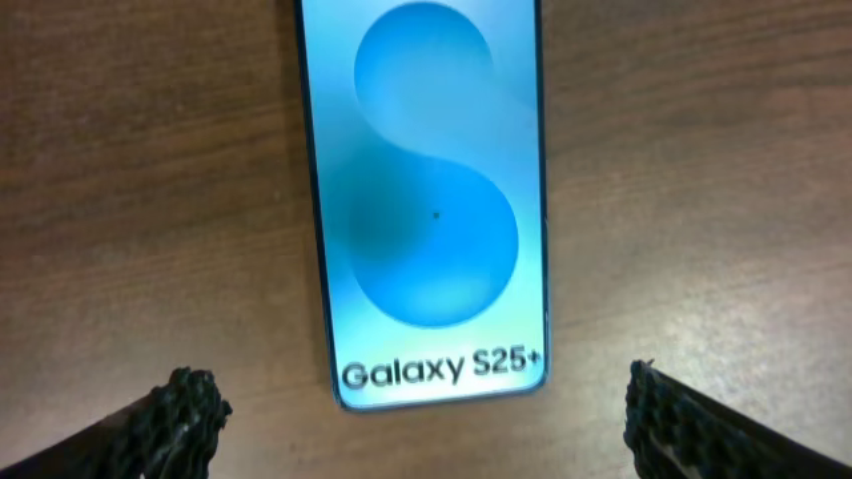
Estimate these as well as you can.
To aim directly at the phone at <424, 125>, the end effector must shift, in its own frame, up.
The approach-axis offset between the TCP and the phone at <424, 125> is 6.9 cm.
